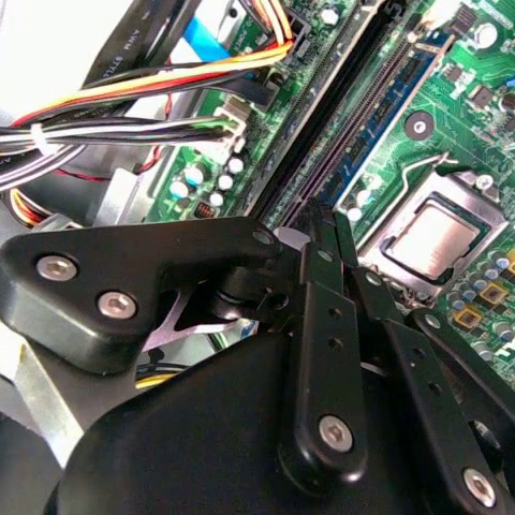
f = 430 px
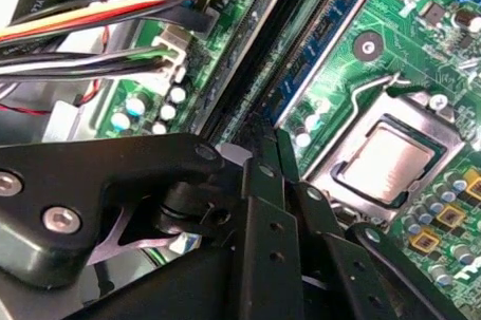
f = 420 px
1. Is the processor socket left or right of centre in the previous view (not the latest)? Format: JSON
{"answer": "right"}
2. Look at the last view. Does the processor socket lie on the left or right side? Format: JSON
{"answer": "right"}
